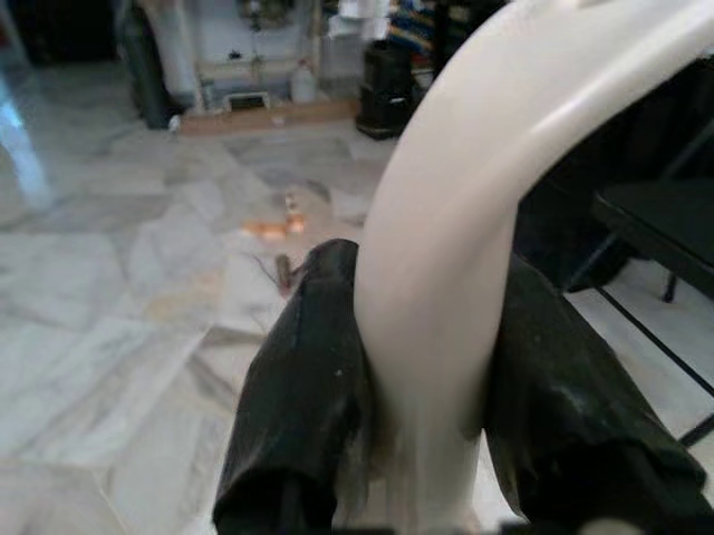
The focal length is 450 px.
I need the depth offset of the spot at <6, 336> relative to the spot at <80, 469>, please. In cm, please.

~28.4cm.

Give me the range from the camera to the spot at <432, 332>. In cm, please.

~5.8cm.

In the actual world, the spot at <6, 336> is how far from the spot at <696, 140> (cm)?

~164.6cm.

Of the spot at <696, 140> and the spot at <663, 71>, is the latter farther from the camera? (Y/N)

N.

What's the camera depth reading for the spot at <420, 392> (cm)?

~6.4cm.

What's the as-the-crow-flies distance from the spot at <663, 71> to the spot at <202, 443> (cm)?

~98.0cm.

How far does the camera sit from the spot at <202, 443> (cm)?

~89.1cm.

